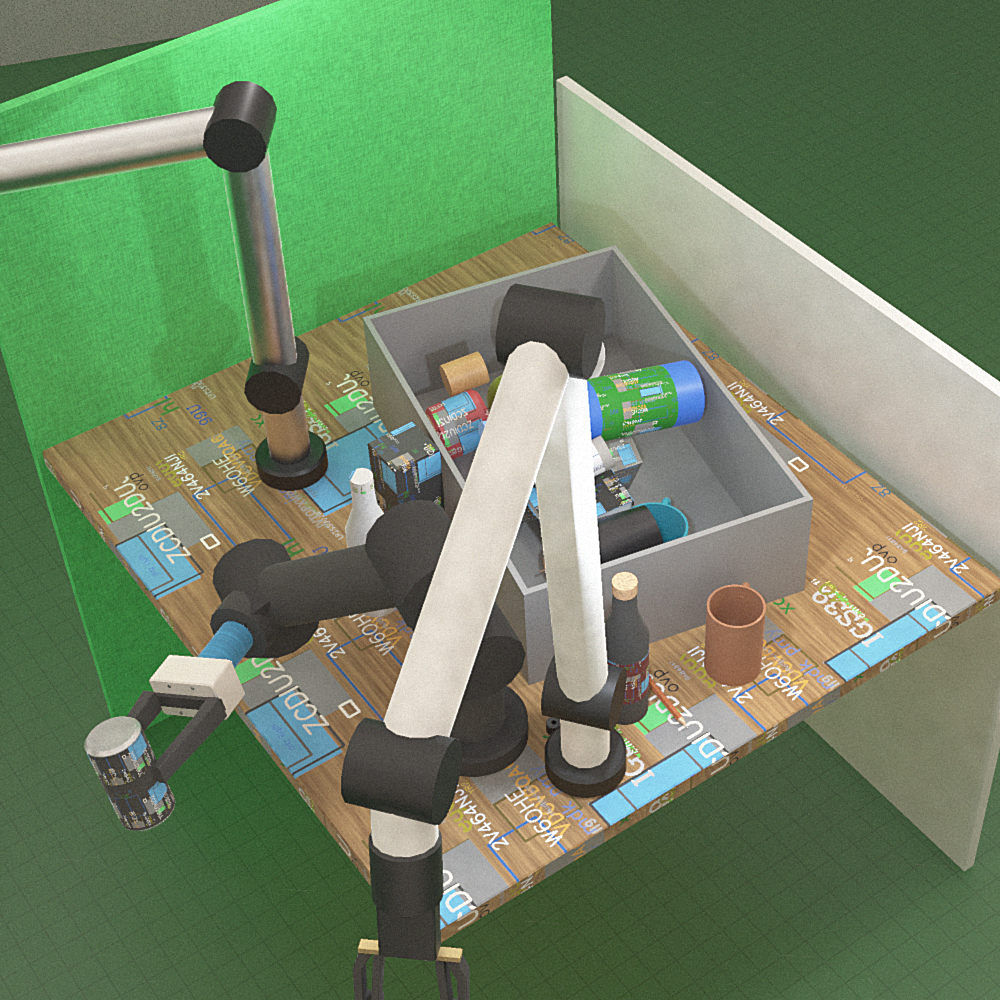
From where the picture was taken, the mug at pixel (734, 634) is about 232 centimeters away.
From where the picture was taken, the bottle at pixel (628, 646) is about 225 centimeters away.
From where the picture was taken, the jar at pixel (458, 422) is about 264 centimeters away.
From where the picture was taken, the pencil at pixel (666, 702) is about 236 centimeters away.
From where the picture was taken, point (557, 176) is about 441 centimeters away.
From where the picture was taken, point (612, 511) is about 250 centimeters away.
